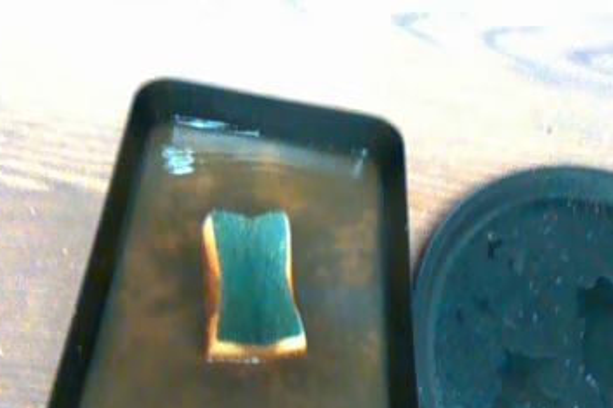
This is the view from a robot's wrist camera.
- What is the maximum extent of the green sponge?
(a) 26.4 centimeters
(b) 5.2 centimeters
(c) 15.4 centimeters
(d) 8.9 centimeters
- (d)
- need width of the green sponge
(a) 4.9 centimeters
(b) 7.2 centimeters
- (a)
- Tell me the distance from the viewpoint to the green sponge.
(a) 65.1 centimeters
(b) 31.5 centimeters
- (b)
